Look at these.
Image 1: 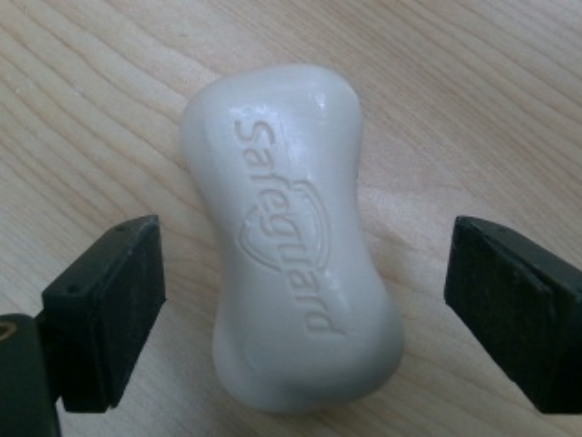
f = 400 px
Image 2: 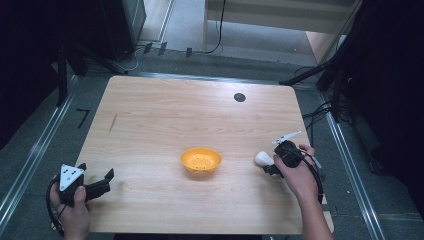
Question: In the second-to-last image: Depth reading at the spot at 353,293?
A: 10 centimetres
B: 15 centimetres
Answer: A: 10 centimetres

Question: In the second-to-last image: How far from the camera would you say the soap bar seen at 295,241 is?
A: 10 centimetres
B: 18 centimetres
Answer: A: 10 centimetres

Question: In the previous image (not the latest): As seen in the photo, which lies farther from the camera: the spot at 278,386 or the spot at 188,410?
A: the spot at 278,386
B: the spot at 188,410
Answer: B: the spot at 188,410

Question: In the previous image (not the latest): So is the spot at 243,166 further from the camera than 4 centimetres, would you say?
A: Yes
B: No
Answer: A: Yes

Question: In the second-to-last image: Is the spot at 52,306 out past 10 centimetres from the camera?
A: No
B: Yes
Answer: A: No

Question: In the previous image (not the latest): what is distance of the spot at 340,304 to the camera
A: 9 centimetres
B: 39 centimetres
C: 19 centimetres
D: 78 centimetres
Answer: A: 9 centimetres

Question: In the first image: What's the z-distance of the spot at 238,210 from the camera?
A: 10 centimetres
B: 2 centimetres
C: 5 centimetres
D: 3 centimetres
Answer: A: 10 centimetres

